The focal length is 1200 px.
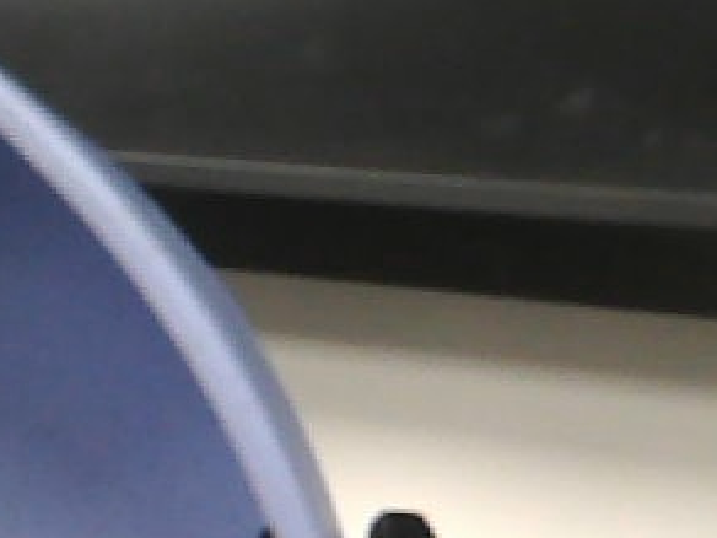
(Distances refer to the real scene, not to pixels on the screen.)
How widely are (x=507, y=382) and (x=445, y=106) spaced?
0.09 metres

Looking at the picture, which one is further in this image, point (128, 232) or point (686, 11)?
point (686, 11)

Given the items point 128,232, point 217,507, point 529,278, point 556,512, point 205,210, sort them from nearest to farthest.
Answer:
point 128,232 < point 217,507 < point 529,278 < point 205,210 < point 556,512

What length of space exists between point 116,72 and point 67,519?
0.20 meters

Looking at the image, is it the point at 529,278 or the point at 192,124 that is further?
the point at 192,124

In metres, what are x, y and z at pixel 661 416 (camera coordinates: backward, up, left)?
(-0.327, -0.040, -0.082)

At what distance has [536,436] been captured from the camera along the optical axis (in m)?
0.34

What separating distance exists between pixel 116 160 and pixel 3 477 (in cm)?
16.5

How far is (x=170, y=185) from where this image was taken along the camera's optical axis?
293 mm

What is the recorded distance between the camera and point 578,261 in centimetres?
26.6

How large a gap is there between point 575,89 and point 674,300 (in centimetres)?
6.0

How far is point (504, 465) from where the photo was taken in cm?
33.9

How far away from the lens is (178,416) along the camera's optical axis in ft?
0.45

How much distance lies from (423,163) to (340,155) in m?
0.02

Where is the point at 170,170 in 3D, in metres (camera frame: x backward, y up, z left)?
(-0.296, 0.024, 0.046)

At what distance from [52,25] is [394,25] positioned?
9.5cm

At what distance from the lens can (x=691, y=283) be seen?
259 millimetres

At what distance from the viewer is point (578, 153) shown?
0.28 metres

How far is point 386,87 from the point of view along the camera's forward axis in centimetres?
30.1

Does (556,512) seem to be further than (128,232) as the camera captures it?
Yes

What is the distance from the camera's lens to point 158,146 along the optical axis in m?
0.30

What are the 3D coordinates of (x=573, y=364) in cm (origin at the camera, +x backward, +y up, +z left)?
(-33.2, -2.7, -5.9)

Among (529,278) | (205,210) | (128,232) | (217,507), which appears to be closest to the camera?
(128,232)
